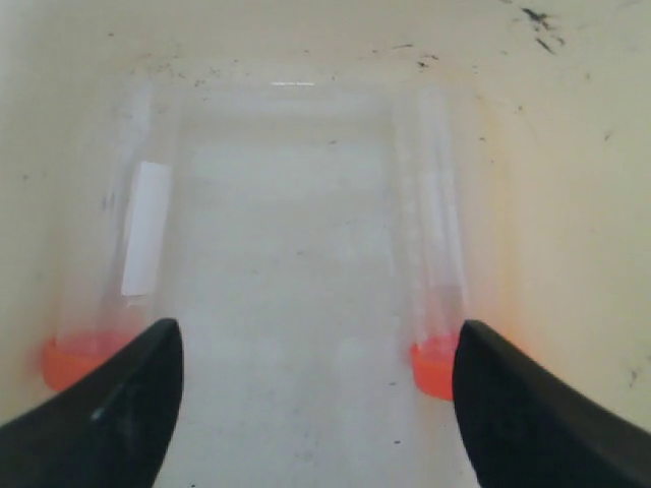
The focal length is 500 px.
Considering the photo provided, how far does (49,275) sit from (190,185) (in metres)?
0.059

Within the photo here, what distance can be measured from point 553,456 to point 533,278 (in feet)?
0.421

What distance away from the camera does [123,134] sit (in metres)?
0.192

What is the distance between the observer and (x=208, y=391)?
0.193 metres

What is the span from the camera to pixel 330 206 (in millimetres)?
194

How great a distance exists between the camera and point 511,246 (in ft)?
0.639

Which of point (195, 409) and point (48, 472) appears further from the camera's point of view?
point (195, 409)

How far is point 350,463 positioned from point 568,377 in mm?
90

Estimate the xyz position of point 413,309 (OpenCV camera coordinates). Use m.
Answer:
(0.035, 0.034, 0.193)

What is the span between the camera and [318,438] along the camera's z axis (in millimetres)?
193

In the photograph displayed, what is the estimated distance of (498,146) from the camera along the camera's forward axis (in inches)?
7.66

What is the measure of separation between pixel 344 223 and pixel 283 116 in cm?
4.8

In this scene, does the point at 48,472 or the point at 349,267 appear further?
the point at 349,267

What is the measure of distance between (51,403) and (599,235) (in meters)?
0.190

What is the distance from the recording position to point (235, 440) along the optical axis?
0.193m

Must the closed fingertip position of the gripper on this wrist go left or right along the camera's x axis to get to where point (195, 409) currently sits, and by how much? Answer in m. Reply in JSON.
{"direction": "left", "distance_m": 0.048}

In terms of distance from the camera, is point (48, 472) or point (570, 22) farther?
point (570, 22)

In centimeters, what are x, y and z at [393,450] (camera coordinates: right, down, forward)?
(2.7, 8.8, 19.3)

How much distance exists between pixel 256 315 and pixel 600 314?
13.2 cm

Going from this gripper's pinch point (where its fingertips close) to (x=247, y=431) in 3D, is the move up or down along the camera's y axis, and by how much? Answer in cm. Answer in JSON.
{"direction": "down", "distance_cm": 4.8}

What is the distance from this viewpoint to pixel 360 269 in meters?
0.194

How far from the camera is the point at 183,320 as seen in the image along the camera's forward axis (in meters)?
0.193

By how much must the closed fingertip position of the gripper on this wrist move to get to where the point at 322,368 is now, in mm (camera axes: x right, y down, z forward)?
(0, 25, 73)

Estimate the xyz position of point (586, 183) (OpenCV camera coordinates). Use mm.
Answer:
(101, -15, 195)

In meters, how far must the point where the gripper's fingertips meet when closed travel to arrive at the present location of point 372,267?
0.078
